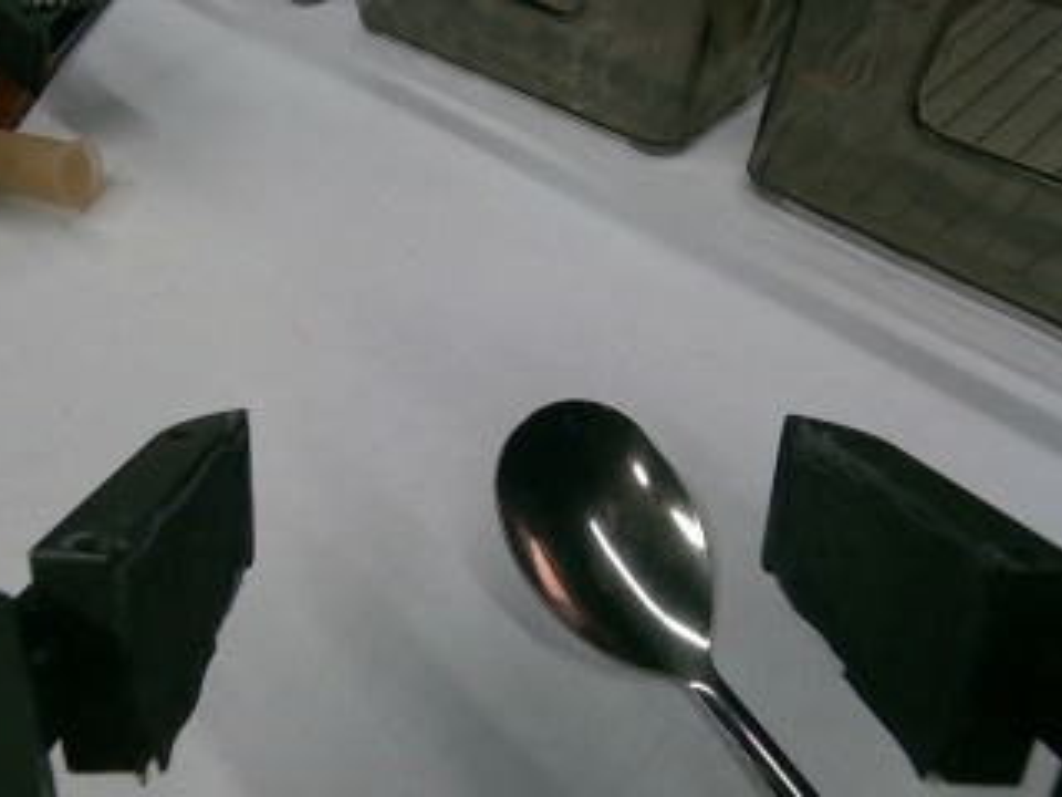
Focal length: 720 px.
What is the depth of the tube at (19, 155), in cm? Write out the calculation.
True size: about 1.7 cm
Endpoints: (13, 189), (24, 133)
Size in pixels = sqrt((24 - 13)^2 + (189 - 133)^2) = 57 px
Distance = focal length * true size / size in pixels = 720 * 1.7 / 57 = 21.5 cm
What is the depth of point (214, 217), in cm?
21.6
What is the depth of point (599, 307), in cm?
17.5
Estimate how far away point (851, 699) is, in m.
0.12
